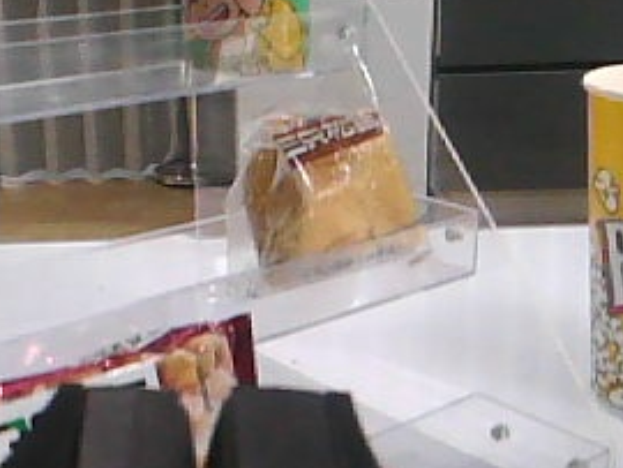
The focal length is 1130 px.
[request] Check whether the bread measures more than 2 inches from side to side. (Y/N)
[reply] Y
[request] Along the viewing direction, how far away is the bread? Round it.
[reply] 20 inches
